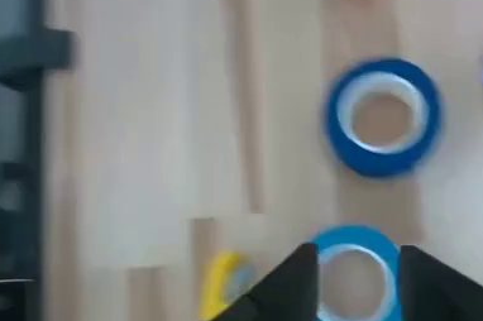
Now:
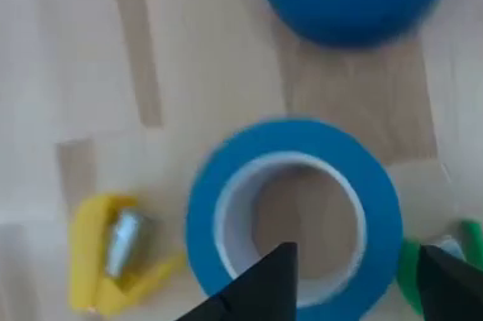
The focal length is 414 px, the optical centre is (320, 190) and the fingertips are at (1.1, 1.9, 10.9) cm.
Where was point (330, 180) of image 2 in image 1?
[370, 258]
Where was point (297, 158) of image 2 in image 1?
[352, 246]
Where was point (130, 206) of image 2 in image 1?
[240, 263]
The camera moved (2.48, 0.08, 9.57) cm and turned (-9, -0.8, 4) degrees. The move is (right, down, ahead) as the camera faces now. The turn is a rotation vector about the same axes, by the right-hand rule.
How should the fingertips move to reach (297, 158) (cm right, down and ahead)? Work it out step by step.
Same point in image 1: (352, 246)
Lens distortion: small
Corrected for the turn = (352, 246) rotated by (9, 0.8, -4) degrees = (359, 178)
Parallax in x = 359 − 297 = 62 px
Pixels from centre = 359 − 320 = 39 px
Depth = (focal length × move right − pixels from centre × move ahead) / parallax = (414 × 2.48 − 39 × 9.57) / 62 = (1026.72 − 373.23) / 62 = 653.49 / 62 = 10.5 cm
Right of the camera = (x − centre x) × depth / focal length = (297 − 320) × 10.5 / 414 = -0.6 cm
Down from the camera = (y − centre y) × depth / focal length = (158 − 190) × 10.5 / 414 = -0.8 cm
Offset = (right, down, depth) − fingertips = (-0.6, -0.8, 10.5) − (1.1, 1.9, 10.9) = (-1.7, -2.7, -0.4) cm
Would the fingertips close on that exact spot? no
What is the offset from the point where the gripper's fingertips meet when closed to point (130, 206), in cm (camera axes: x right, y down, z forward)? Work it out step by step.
Same point in image 1: (240, 263)
Lens distortion: small
Corrected for the turn = (240, 263) rotated by (9, 0.8, -4) degrees = (250, 202)
Parallax in x = 250 − 130 = 120 px
Pixels from centre = 250 − 320 = -70 px
Depth = (focal length × move right − pixels from centre × move ahead) / parallax = (414 × 2.48 − (-70) × 9.57) / 120 = (1026.72 − (-669.9)) / 120 = 1696.62 / 120 = 14.1 cm
Right of the camera = (x − centre x) × depth / focal length = (130 − 320) × 14.1 / 414 = -6.5 cm
Down from the camera = (y − centre y) × depth / focal length = (206 − 190) × 14.1 / 414 = 0.5 cm
Offset = (right, down, depth) − fingertips = (-6.5, 0.5, 14.1) − (1.1, 1.9, 10.9) = (-7.6, -1.4, 3.2) cm
Would the fingertips close on that exact spot? no
